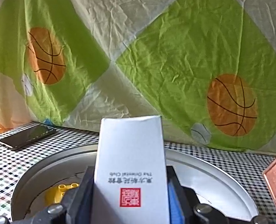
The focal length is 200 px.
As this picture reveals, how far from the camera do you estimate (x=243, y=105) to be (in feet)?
1.491

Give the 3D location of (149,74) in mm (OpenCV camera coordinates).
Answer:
(29, -93, 474)

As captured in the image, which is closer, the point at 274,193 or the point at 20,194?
the point at 274,193

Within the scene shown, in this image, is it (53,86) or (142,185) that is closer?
(142,185)

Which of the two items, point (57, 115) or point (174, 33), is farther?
point (57, 115)

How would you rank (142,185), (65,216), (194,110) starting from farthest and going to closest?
(194,110) > (142,185) > (65,216)

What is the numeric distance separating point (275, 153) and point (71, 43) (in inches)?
26.21

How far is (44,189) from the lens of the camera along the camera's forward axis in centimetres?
22.8

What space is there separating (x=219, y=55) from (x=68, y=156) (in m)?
0.399

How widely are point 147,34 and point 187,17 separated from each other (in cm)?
10.7

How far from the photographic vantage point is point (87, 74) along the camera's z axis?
1.633 feet

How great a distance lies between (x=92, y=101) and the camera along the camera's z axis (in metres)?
0.514

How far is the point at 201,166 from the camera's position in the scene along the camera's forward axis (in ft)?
0.915

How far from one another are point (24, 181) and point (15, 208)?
0.139 ft

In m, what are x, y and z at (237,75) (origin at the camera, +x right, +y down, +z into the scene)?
(0.249, -0.093, 0.440)

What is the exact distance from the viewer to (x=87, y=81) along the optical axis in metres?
0.502

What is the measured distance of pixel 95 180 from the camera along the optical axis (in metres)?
0.102

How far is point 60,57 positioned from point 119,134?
447 millimetres

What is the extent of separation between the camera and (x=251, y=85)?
17.34 inches

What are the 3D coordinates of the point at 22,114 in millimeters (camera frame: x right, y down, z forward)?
(-371, 3, 553)

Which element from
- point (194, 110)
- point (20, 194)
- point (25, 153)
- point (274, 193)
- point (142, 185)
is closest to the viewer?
point (142, 185)

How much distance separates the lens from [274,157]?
47.7 cm

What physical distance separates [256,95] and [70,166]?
464 millimetres
